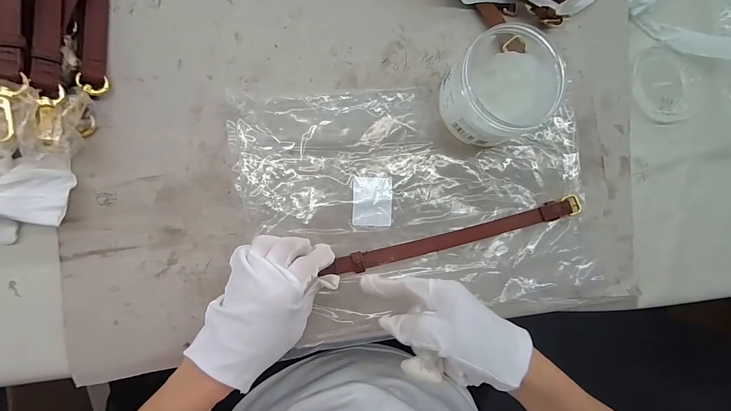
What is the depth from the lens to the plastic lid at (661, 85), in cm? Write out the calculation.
Edges: (661, 46), (661, 124)
Real size across the line of sight: about 9.6 cm
Size in the image = 124 - 46 = 78 px
Focal length: about 310 px
Depth = focal length * real size / size in the image = 310 * 9.6 / 78 = 38.2 cm
